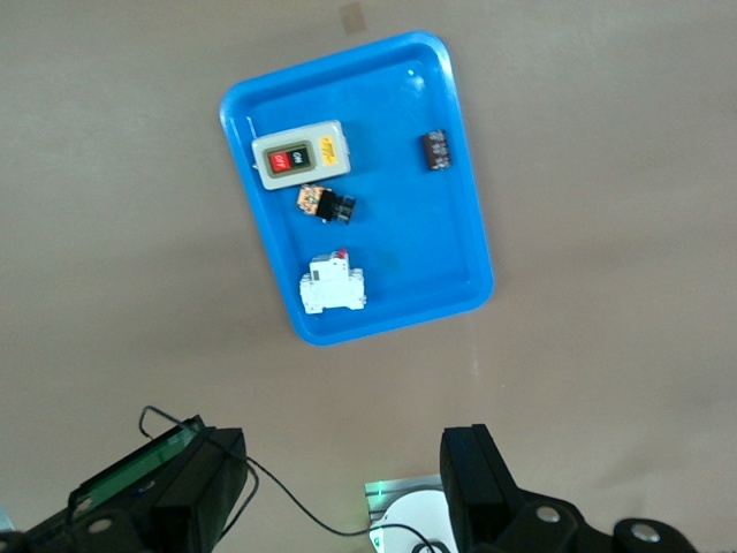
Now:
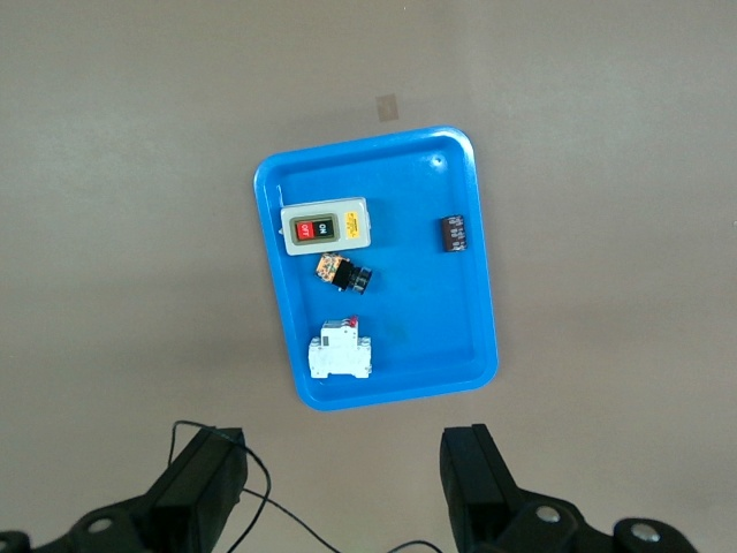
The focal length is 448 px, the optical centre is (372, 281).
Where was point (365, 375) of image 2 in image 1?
[360, 305]
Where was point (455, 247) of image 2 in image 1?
[438, 163]
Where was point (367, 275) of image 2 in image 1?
[351, 204]
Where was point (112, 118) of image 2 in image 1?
[60, 60]
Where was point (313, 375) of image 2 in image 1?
[308, 310]
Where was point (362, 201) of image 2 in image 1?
[336, 124]
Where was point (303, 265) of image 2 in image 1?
[284, 200]
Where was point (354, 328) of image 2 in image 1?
[343, 260]
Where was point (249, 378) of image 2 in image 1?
[245, 321]
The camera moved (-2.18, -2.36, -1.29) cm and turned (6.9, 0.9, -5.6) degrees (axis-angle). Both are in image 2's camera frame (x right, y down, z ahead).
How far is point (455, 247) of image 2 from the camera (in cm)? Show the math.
Same point in image 1: (438, 163)
Lens distortion: small
Without the rotation = (438, 163) rotated by (-6.9, -0.9, 5.6) degrees = (438, 226)
Parallax in y = 226 - 247 = -21 px
Pixels from centre = 226 - 281 = -55 px
Depth = (focal length * move down - pixels from centre * move ahead) / parallax = (448 * (-2.36) - (-55) * (-1.29)) / (-21) = (-1057.28 - 70.95) / (-21) = -1128.23 / (-21) = 53.7 cm
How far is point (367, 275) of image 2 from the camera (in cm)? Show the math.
Same point in image 1: (351, 204)
Lens distortion: small
Without the rotation = (351, 204) rotated by (-6.9, -0.9, 5.6) degrees = (349, 257)
Parallax in x = 349 - 367 = -18 px
Pixels from centre = 349 - 372 = -23 px
Depth = (focal length * move right - pixels from centre * move ahead) / parallax = (448 * (-2.18) - (-23) * (-1.29)) / (-18) = (-976.64 - 29.67) / (-18) = -1006.31 / (-18) = 55.9 cm
